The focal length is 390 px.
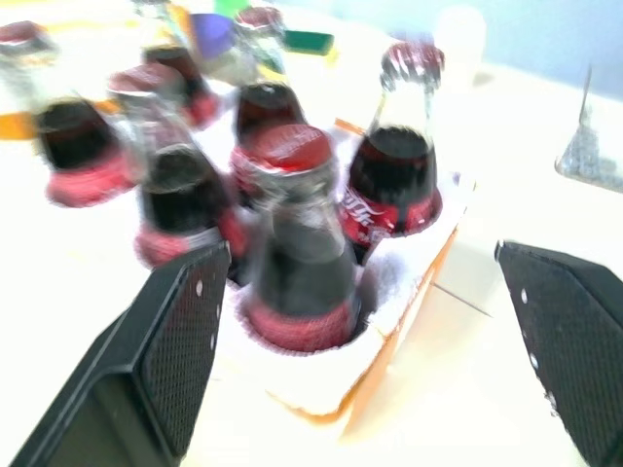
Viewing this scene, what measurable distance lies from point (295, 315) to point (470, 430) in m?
0.16

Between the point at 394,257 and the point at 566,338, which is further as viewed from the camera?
the point at 394,257

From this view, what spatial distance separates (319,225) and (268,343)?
60mm

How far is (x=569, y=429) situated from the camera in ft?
0.24

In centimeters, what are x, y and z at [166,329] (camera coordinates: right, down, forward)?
(-2.4, 1.6, 6.5)

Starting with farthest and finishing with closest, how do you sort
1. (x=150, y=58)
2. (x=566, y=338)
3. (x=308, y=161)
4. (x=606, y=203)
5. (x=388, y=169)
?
(x=606, y=203)
(x=150, y=58)
(x=388, y=169)
(x=308, y=161)
(x=566, y=338)

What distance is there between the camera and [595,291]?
0.225ft

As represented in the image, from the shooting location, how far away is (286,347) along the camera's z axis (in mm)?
164

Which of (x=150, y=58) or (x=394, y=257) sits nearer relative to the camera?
(x=394, y=257)

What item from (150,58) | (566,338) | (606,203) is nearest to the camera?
(566,338)

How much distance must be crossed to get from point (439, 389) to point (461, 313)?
61mm

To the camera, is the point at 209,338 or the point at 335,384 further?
the point at 335,384

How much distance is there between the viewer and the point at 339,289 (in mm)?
157

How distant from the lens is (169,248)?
183mm

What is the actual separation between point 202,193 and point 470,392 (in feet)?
0.68

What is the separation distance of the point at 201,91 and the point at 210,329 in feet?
0.80

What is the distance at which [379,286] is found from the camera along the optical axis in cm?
18.3

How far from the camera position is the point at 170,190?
6.73 inches

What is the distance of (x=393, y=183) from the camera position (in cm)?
19.1

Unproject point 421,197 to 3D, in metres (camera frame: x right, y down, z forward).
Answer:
(0.060, -0.018, 0.201)

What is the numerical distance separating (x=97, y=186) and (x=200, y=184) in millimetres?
82

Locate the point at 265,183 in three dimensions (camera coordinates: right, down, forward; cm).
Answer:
(-1.3, -1.6, 12.6)

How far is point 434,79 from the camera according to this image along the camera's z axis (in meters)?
0.17
